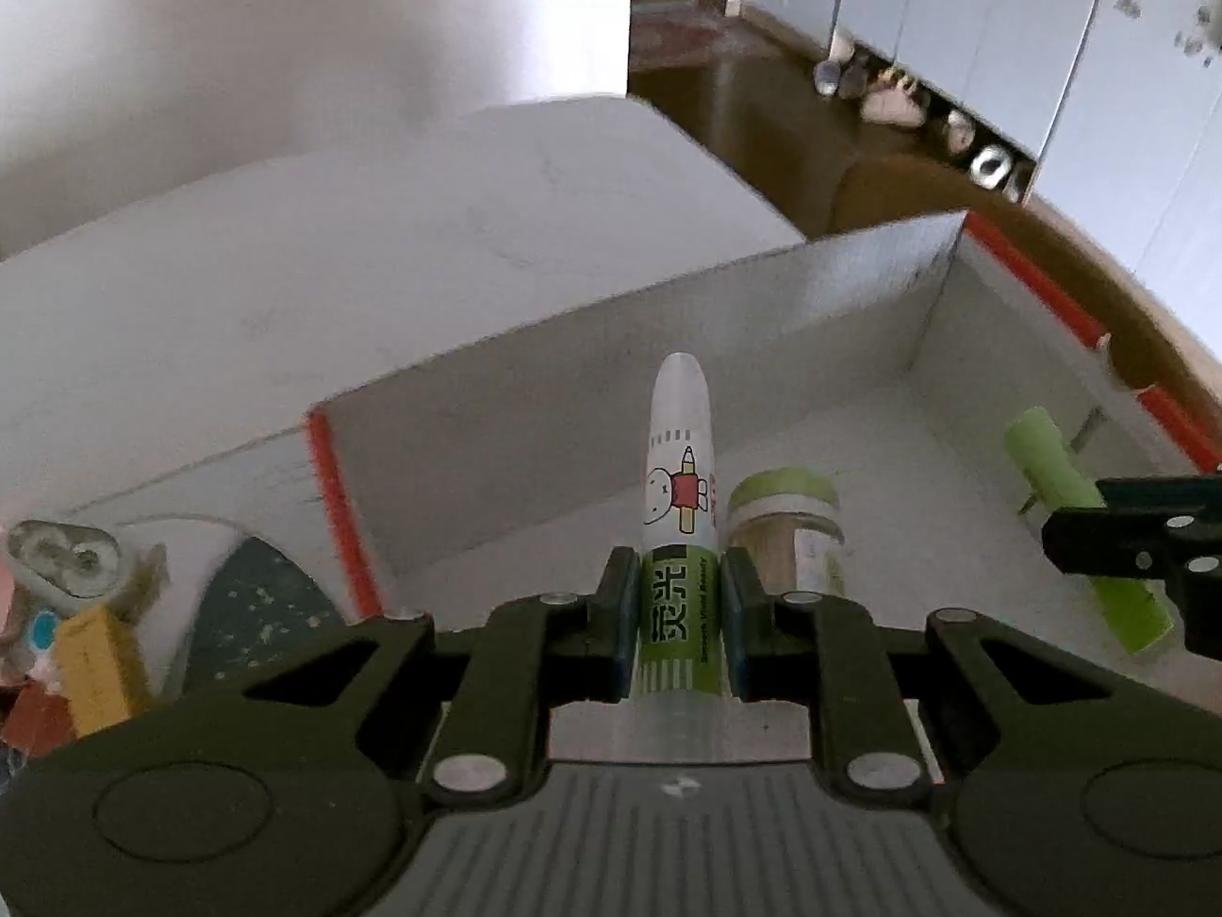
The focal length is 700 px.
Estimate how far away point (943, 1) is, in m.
1.757
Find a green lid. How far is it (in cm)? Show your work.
Location: (787, 480)
Edge pixels: (731, 492), (832, 485)
Span in the image = sqrt((832 - 731)^2 + (492 - 485)^2) = 101 px
Physical span: about 3.8 cm
Distance from the camera = focal length * physical span / span in the image = 700 * 3.8 / 101 = 26.3 cm
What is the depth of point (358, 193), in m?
0.416
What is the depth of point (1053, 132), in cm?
162.7
